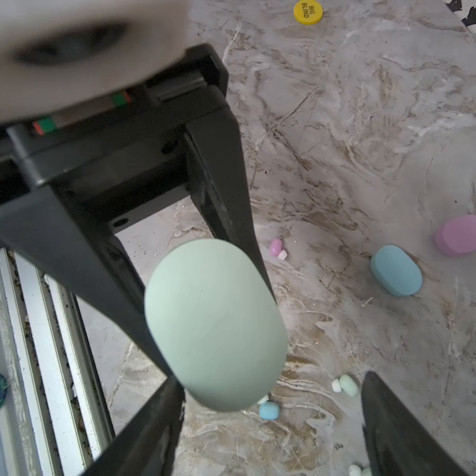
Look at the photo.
Would the mint charging case seen at (215, 325) be close enough for the gripper fingertips to reach if they can move at most 1.5 cm in a straight line? Reply YES or NO. Answer: NO
For the mint charging case seen at (215, 325) to reach the blue case seen at (395, 269), which depth direction relative to the camera is needed: farther or closer? Answer: Farther
If the gripper moves 9 cm forward, will its fingertips overshoot the pink case seen at (461, 235)? Reply YES or NO. Answer: NO
Left or right: which way does the mint charging case seen at (215, 325) travel to reach the pink case seen at (461, 235) in this shot? Answer: Right
Keeping the gripper fixed, does the blue case seen at (395, 269) need to slide rightward to come in line with it? Reply YES or NO. Answer: NO
